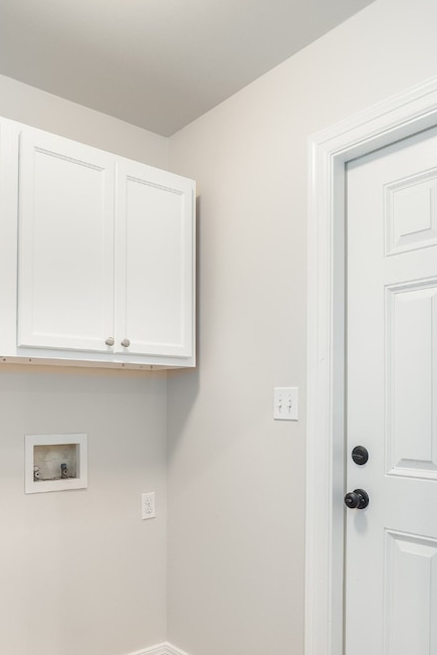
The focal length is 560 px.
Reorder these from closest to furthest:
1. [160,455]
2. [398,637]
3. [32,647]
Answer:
1. [398,637]
2. [32,647]
3. [160,455]

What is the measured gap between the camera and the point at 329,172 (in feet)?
6.17

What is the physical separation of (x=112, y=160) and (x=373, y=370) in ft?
3.91

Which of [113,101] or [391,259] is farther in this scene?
[113,101]

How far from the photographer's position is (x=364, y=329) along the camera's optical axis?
1797mm

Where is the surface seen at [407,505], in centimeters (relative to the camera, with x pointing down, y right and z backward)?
(53, 56, -163)

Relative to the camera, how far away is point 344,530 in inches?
70.2

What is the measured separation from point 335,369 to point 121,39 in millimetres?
1314

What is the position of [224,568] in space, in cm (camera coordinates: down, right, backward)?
(96, 2, -215)

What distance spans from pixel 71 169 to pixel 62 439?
1.01 metres

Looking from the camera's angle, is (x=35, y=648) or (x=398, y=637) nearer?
(x=398, y=637)

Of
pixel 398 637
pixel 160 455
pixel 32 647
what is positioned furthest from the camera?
pixel 160 455

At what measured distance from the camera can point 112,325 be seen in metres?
2.02

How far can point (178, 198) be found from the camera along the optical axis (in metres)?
2.27

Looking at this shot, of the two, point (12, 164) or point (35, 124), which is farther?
point (35, 124)

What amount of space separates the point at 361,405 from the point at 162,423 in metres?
1.06

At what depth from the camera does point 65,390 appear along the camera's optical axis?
2.25 metres

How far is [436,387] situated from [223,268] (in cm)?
102

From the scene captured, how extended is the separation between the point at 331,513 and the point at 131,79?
1740 millimetres

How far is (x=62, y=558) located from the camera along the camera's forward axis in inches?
85.0

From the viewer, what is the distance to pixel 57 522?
7.10 feet

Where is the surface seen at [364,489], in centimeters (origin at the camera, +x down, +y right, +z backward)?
(52, 47, -175)

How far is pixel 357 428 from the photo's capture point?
1784mm
